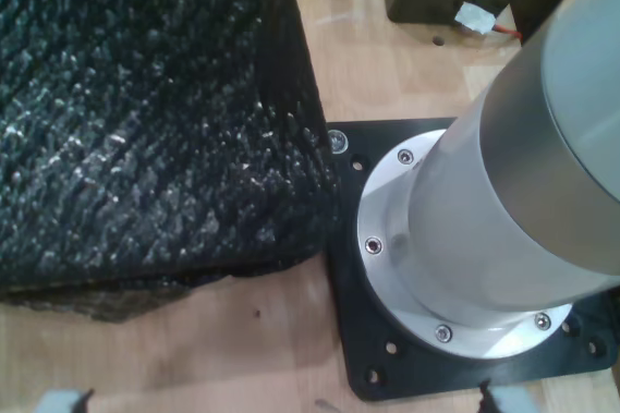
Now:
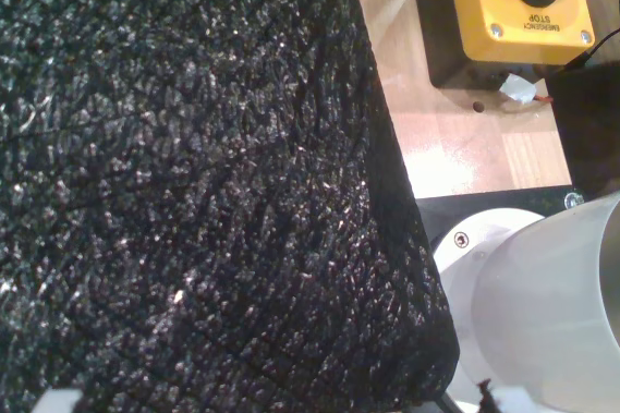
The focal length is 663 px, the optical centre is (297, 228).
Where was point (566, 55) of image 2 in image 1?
out of view
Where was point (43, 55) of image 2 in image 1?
out of view
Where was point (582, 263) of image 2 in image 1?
[472, 126]
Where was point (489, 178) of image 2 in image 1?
[445, 105]
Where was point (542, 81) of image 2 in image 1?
[507, 14]
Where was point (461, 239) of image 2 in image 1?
[405, 156]
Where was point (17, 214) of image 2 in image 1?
out of view
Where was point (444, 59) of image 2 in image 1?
out of view
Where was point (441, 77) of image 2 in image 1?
[395, 9]
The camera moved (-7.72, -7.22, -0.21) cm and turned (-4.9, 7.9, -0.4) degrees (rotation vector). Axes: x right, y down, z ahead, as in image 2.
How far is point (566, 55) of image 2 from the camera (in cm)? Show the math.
In image 1: out of view, so can't triangulate
Estimated depth ≈ 36.5 cm
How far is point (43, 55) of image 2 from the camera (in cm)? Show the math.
In image 1: out of view, so can't triangulate
Estimated depth ≈ 22.4 cm
